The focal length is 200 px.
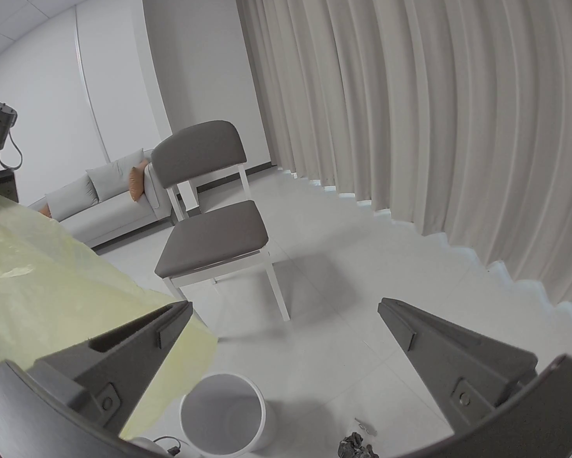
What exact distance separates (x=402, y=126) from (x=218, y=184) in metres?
2.38

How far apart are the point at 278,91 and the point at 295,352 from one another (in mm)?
2213

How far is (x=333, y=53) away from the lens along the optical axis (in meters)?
1.06

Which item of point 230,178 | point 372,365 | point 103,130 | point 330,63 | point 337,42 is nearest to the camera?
point 372,365

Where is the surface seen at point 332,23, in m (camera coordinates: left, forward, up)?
(-0.311, 0.871, 1.290)

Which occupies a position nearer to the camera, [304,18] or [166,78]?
[304,18]

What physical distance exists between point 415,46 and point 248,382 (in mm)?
1421

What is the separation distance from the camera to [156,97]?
1.33 meters

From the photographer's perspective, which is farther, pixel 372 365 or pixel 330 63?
pixel 330 63

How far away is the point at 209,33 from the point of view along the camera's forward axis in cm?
171.0

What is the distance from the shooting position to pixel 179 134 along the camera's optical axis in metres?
0.70

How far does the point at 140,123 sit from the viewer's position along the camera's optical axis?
1827mm

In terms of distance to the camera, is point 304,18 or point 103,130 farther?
point 103,130

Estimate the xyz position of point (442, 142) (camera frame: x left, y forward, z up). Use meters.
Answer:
(-0.763, 0.766, 0.393)

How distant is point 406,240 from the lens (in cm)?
108.0

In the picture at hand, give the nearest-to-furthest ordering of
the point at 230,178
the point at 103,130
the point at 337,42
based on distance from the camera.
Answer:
1. the point at 337,42
2. the point at 103,130
3. the point at 230,178

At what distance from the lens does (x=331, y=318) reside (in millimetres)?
814

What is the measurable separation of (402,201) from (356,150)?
47.3cm

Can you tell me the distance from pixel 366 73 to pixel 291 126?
1094 mm

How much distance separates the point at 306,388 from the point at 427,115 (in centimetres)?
122.4

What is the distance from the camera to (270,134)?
246.9 cm

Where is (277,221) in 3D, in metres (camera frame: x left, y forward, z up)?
(0.070, 1.571, 0.055)

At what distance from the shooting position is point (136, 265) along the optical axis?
1.39 metres
